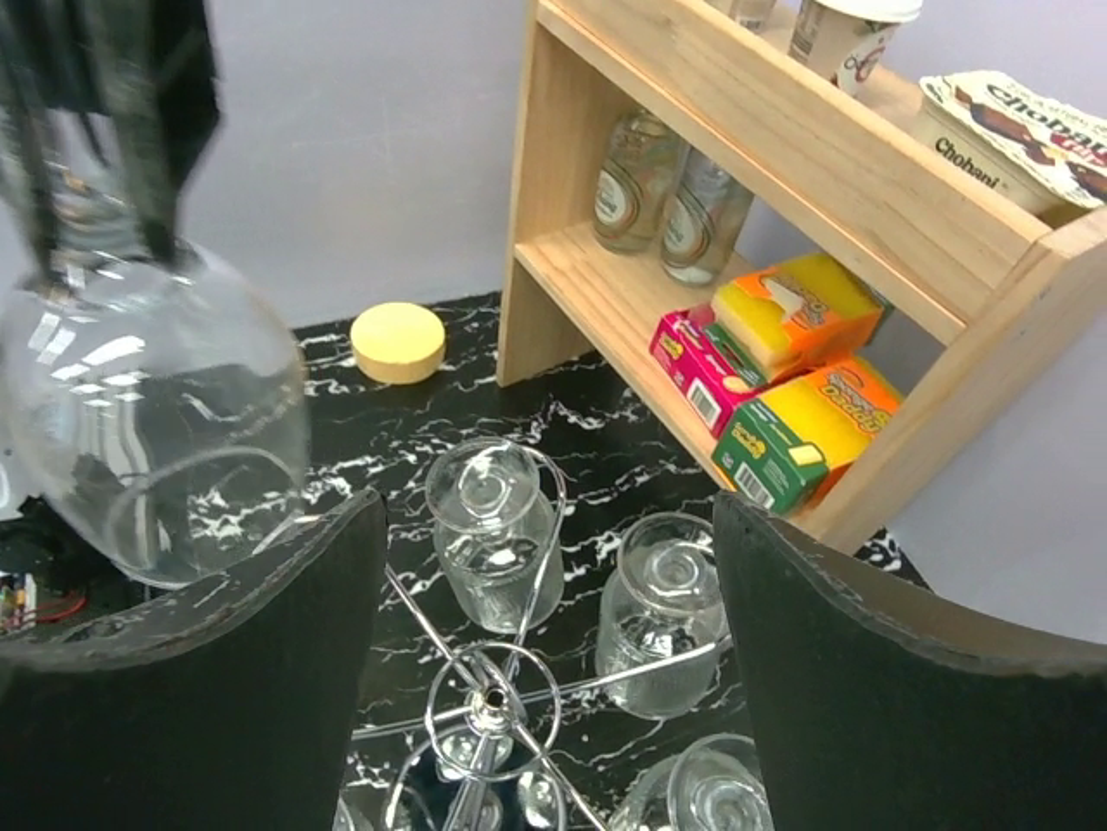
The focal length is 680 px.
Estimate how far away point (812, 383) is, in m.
0.489
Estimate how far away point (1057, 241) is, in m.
0.276
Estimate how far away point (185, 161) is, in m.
0.184
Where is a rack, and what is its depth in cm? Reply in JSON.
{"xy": [1005, 286], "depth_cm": 29.3}
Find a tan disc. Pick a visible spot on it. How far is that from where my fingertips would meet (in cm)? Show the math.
Where the fingertips would meet: pixel (552, 511), depth ≈ 14.9 cm
Tan disc: pixel (398, 338), depth ≈ 79.4 cm
Forward = object depth − fingertip depth = 79.4 − 14.9 = 64.5 cm
Right of the fingertips ≈ -18.8 cm
Down from the fingertips ≈ -11.8 cm
Distance = √(forward² + right² + down²) = √(64.5² + (-18.8)² + (-11.8)²) = 68.2 cm
